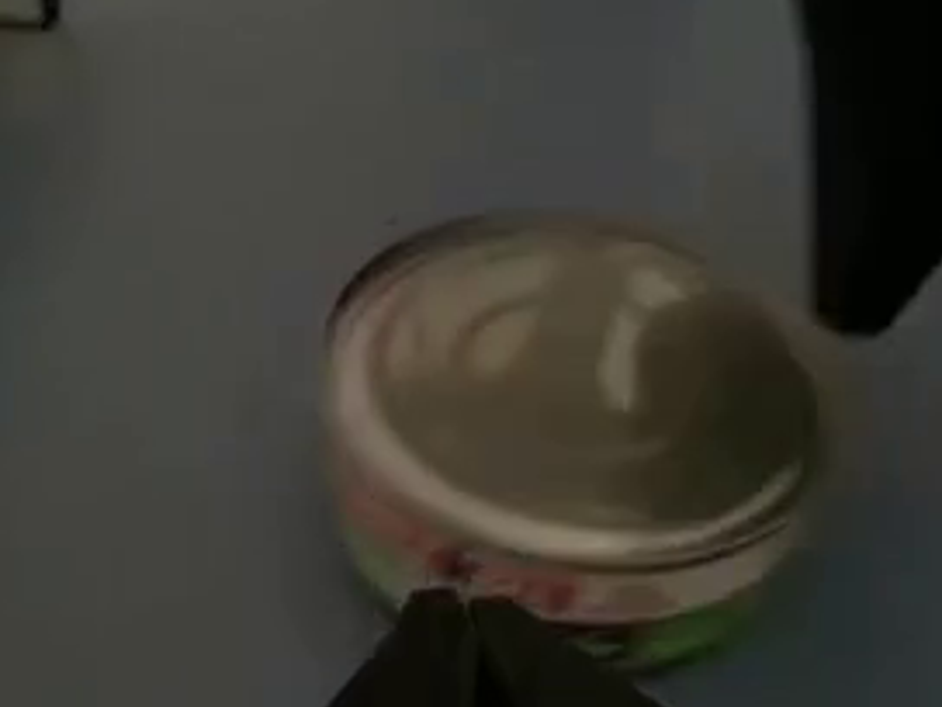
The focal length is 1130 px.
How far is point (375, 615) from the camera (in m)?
0.19
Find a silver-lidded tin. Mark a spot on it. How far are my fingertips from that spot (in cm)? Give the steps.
Where the fingertips would meet: at (486, 657), depth ~ 11.0 cm
Silver-lidded tin: at (569, 386), depth ~ 18.5 cm
Ahead = object depth - fingertip depth = 18.5 - 11.0 = 7.5 cm
Right of the fingertips ~ 2.1 cm
Down from the fingertips ~ -3.1 cm
Total distance = sqrt(ahead**2 + right**2 + down**2) = sqrt(7.5**2 + 2.1**2 + (-3.1)**2) = 8.4 cm
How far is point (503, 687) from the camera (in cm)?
8.6
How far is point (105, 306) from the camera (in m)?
0.24
